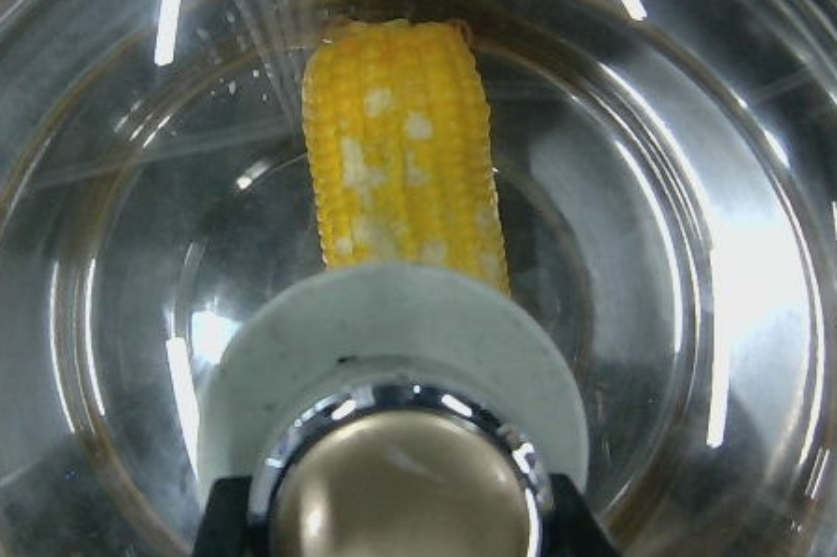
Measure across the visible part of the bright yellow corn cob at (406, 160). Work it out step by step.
True size ≈ 4.8 cm
Endpoints: (313, 171), (488, 151)
Apparent size = √((488 - 313)² + (171 - 151)²) = 176 px
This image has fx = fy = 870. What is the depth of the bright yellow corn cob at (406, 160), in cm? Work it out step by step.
Depth = focal length × true size / apparent size = 870 × 4.8 / 176 = 23.7 cm
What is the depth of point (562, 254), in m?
0.28
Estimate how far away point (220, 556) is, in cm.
12.8
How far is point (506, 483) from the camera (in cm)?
12.3
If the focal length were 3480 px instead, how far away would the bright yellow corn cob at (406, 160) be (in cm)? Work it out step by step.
Depth = focal length × true size / apparent size = 3480 × 4.8 / 176 = 94.9 cm
